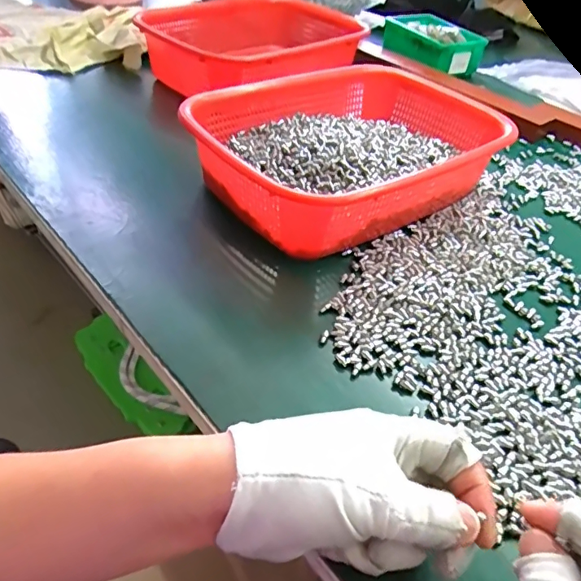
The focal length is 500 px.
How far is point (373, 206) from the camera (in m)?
0.44
